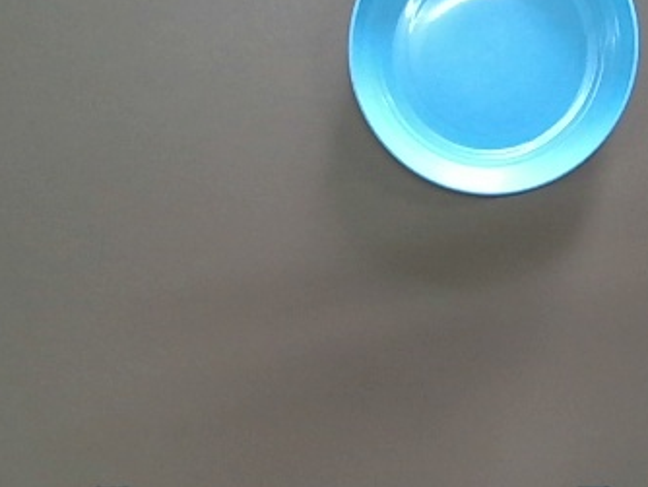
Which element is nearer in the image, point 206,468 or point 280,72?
point 280,72

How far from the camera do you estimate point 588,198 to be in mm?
535

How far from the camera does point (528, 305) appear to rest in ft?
1.822

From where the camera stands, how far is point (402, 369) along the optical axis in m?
0.575

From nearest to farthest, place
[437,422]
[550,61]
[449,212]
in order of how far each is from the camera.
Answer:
1. [550,61]
2. [449,212]
3. [437,422]

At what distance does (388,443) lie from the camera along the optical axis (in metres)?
0.588

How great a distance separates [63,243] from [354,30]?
266 mm

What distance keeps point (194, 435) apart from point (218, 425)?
0.79 inches

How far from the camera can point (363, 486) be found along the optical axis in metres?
0.598

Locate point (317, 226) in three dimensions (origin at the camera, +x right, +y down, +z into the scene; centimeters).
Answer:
(-0.4, -1.3, 55.6)

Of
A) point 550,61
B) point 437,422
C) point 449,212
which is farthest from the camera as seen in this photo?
point 437,422

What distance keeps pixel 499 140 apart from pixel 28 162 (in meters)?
0.340

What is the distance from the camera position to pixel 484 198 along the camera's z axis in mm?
541

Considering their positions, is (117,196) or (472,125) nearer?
(472,125)

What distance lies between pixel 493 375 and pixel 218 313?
21.4 centimetres

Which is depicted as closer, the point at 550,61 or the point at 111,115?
the point at 550,61

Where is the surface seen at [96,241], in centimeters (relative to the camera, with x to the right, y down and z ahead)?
(-16.6, -0.2, 57.3)

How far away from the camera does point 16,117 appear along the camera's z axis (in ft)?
1.832

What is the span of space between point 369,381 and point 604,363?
181mm

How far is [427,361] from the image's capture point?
57.1cm

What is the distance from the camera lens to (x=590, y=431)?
1.879 feet

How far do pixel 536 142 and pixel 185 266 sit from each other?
0.272 metres

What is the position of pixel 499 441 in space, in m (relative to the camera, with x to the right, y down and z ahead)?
(0.138, 0.154, 0.581)
